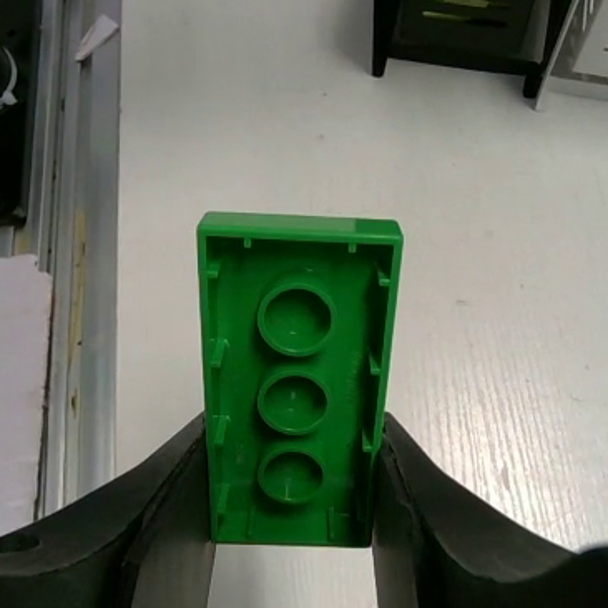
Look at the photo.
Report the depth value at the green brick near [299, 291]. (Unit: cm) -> Around 10.8cm.
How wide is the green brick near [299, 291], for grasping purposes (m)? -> 0.031m wide.
